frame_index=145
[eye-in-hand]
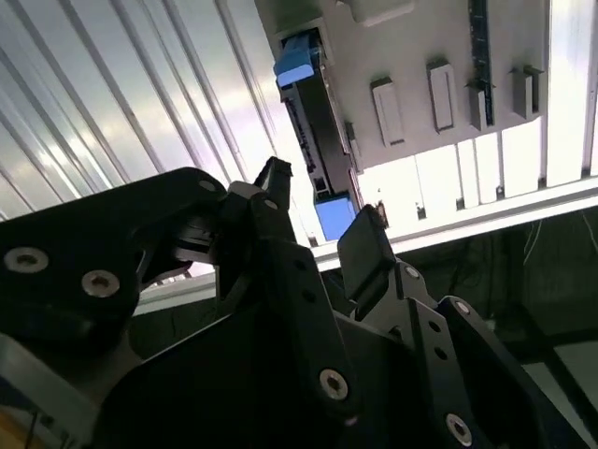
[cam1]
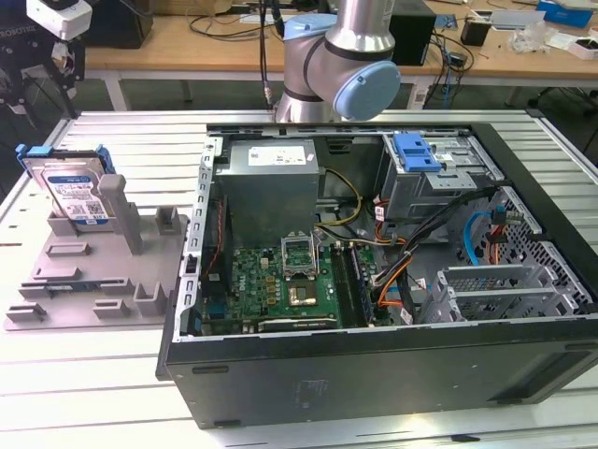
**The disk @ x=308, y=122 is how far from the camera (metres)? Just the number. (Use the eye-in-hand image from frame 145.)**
0.184

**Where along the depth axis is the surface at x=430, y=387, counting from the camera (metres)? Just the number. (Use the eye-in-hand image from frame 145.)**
0.072

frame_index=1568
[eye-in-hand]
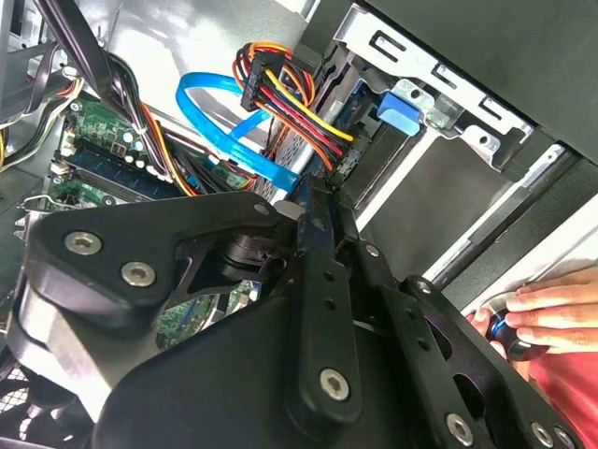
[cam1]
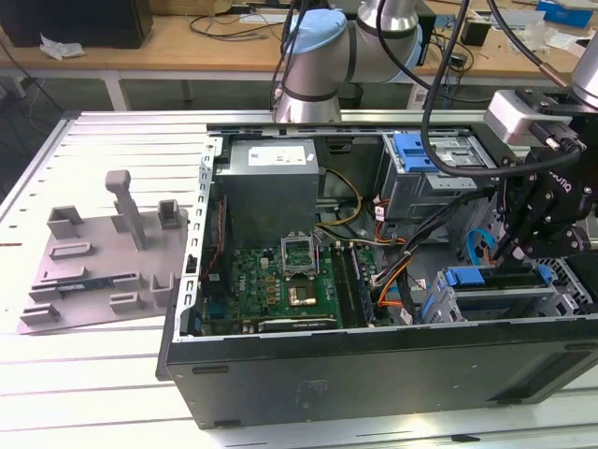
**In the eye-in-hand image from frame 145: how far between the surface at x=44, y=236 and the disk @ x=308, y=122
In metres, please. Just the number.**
0.139

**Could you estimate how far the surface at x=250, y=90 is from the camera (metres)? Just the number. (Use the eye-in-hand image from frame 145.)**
0.329

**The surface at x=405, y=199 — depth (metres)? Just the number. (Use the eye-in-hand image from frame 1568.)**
0.264

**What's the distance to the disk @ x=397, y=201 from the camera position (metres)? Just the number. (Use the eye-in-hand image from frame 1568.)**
0.274

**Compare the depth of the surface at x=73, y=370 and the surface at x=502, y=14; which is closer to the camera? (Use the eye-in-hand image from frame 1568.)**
surface at x=73, y=370

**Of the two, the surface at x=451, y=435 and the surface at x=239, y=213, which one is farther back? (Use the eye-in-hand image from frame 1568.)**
surface at x=239, y=213

